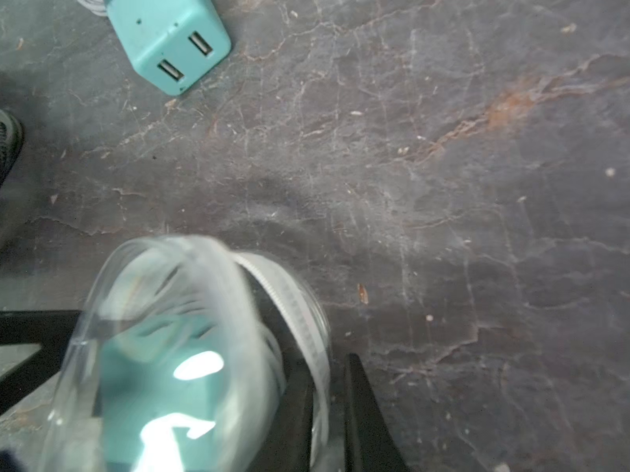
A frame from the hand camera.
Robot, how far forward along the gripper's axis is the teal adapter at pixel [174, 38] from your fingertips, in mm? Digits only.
68
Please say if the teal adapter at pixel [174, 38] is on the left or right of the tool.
left
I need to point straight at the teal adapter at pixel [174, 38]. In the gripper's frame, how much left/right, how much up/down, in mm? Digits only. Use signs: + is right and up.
-63, 105
